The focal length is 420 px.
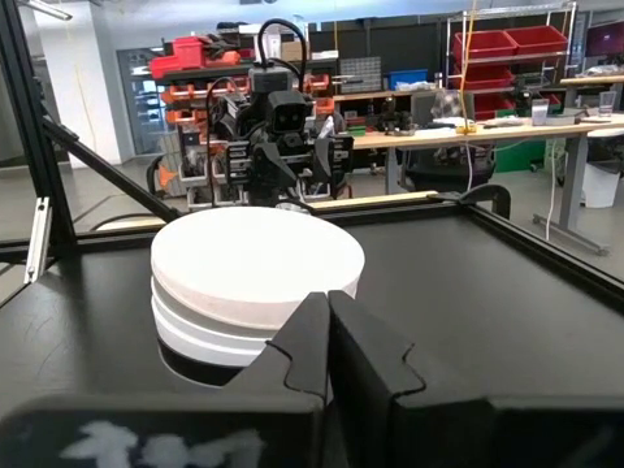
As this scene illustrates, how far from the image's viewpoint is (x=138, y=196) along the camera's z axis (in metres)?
0.752

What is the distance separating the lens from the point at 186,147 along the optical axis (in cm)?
264.7

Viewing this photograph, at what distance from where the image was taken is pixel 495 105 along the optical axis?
3.477 meters

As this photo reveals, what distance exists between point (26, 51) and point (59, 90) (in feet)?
16.554

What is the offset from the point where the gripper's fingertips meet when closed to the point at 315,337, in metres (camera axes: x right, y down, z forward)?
(-0.003, 0.000, -0.033)

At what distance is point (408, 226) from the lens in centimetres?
78.5

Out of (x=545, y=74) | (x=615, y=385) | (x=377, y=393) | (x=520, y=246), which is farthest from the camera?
(x=545, y=74)

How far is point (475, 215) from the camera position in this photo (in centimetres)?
80.4

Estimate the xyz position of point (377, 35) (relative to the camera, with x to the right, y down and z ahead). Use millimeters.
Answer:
(671, -2052, 4392)

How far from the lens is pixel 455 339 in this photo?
0.441 meters

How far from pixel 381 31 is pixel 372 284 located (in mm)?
4425

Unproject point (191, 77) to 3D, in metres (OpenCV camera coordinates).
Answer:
(-0.727, -0.944, 2.483)

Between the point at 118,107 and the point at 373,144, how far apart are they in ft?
12.346

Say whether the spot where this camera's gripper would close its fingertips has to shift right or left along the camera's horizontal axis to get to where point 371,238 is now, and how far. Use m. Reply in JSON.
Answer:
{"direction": "right", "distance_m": 0.098}

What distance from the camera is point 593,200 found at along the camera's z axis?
376.6 centimetres

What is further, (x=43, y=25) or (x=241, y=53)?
(x=43, y=25)

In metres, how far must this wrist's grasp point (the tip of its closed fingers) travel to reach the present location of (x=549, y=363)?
0.373

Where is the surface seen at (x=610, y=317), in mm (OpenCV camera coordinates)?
(315, 89, 462)

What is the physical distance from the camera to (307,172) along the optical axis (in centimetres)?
59.6

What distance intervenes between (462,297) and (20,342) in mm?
538

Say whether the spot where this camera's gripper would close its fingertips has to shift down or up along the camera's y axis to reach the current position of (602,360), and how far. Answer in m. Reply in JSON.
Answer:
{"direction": "down", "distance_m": 0.096}

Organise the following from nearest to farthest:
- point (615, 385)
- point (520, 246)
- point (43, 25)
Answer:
point (615, 385) → point (520, 246) → point (43, 25)

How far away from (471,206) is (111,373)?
685 mm

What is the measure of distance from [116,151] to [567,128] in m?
4.632

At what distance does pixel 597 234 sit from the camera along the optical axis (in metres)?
3.239

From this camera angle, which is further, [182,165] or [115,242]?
[182,165]
